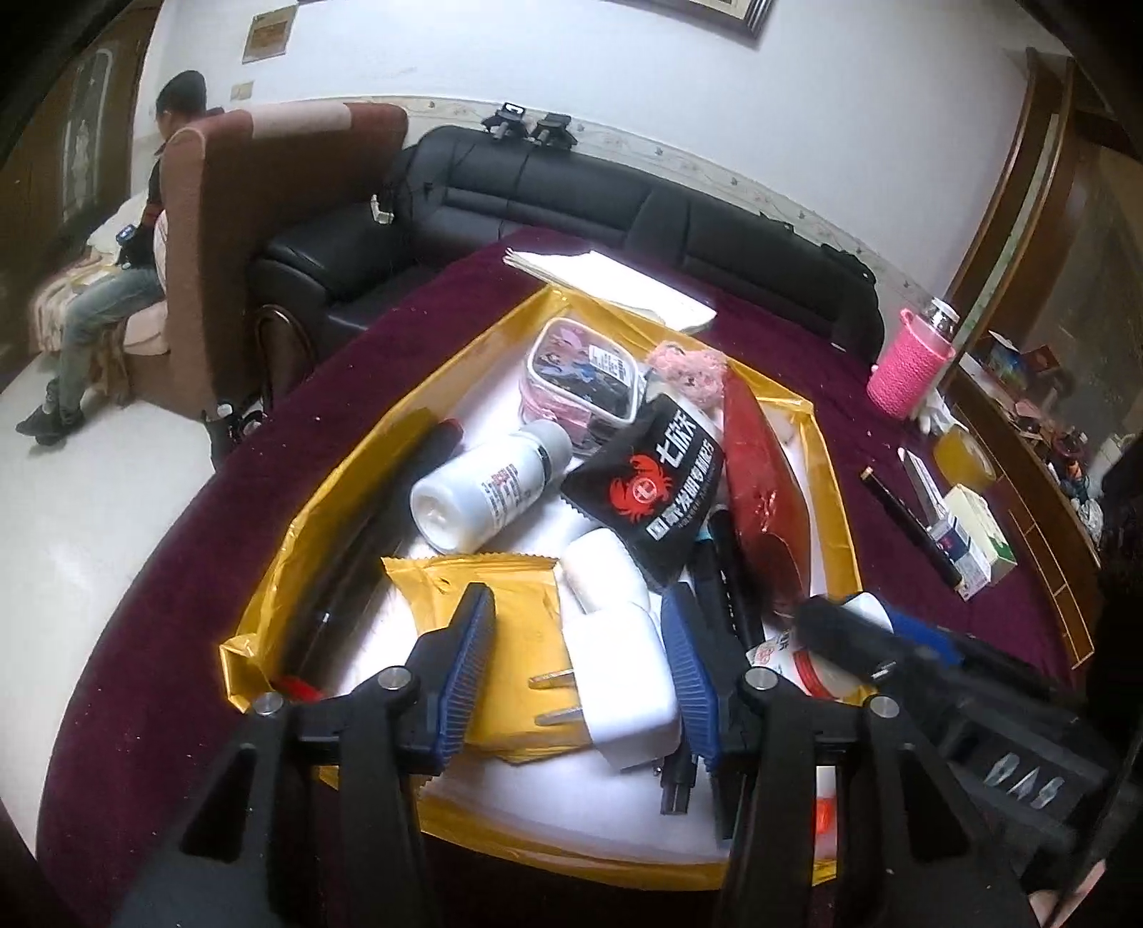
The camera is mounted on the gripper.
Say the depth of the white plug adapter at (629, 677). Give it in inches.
It's 4.2 inches away.
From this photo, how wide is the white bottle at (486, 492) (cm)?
It's about 3.2 centimetres across.
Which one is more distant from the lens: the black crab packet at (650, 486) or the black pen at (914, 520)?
Farther: the black pen
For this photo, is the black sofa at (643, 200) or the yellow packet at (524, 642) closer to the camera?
The yellow packet is closer.
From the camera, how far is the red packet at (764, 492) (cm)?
I'd say 18.1 centimetres.
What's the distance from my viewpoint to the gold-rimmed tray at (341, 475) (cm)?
13.1 centimetres, roughly.
